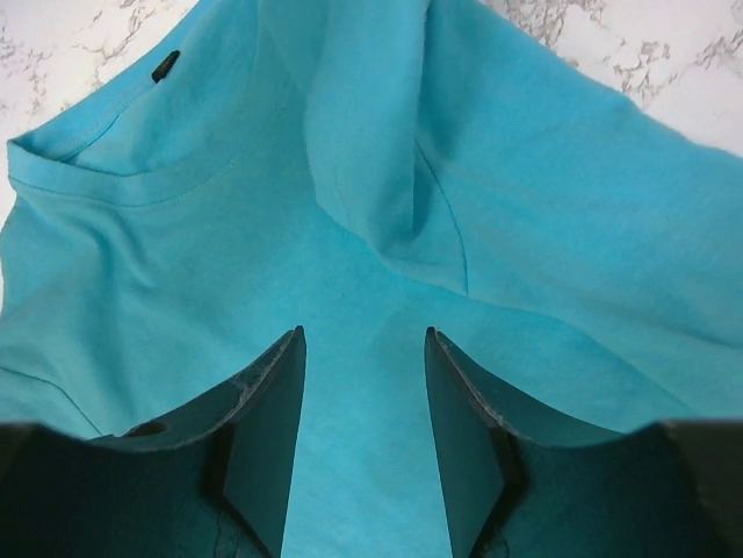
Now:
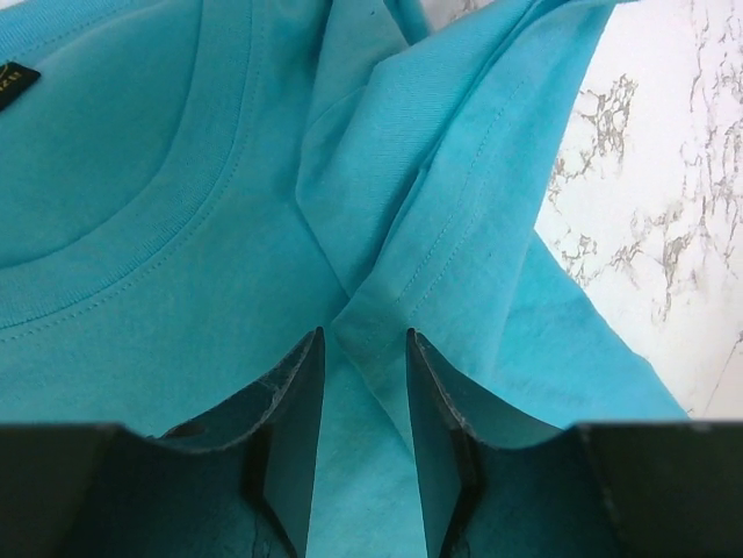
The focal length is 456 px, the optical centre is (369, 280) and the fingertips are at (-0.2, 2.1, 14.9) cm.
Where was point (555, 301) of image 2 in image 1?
[586, 115]
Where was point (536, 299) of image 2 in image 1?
[563, 117]
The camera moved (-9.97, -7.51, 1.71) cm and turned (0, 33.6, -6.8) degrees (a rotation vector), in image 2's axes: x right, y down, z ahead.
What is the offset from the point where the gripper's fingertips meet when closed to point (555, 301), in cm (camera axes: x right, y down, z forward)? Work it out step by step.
In image 1: (586, 115)
Lens distortion: small
With the camera's turn undone = (586, 115) rotated by (0, -33.6, 6.8) degrees = (320, 140)
Disparity in x = 320 - 555 = -235 px
Pixels from centre = 320 - 369 = -49 px
Depth = (focal length * move right - pixels from centre * move ahead) / disparity = (456 * (-9.97) - (-49) * 1.71) / (-235) = (-4546.32 - (-83.79)) / (-235) = -4462.53 / (-235) = 19.0 cm
Right of the camera = (x - centre x) * depth / focal length = (555 - 369) * 19.0 / 456 = 7.8 cm
Down from the camera = (y - centre y) * depth / focal length = (301 - 280) * 19.0 / 456 = 0.9 cm
Offset = (right, down, depth) - fingertips = (7.8, 0.9, 19.0) - (-0.2, 2.1, 14.9) = (8.0, -1.2, 4.1) cm
Between the fingers? no
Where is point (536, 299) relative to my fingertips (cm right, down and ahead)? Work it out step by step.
In image 1: (563, 117)
Lens distortion: small
With the camera's turn undone = (563, 117) rotated by (0, -33.6, 6.8) degrees = (301, 136)
Disparity in x = 301 - 536 = -235 px
Pixels from centre = 301 - 369 = -68 px
Depth = (focal length * move right - pixels from centre * move ahead) / disparity = (456 * (-9.97) - (-68) * 1.71) / (-235) = (-4546.32 - (-116.28)) / (-235) = -4430.04 / (-235) = 18.9 cm
Right of the camera = (x - centre x) * depth / focal length = (536 - 369) * 18.9 / 456 = 6.9 cm
Down from the camera = (y - centre y) * depth / focal length = (299 - 280) * 18.9 / 456 = 0.8 cm
Offset = (right, down, depth) - fingertips = (6.9, 0.8, 18.9) - (-0.2, 2.1, 14.9) = (7.1, -1.3, 4.0) cm
Between the fingers? no
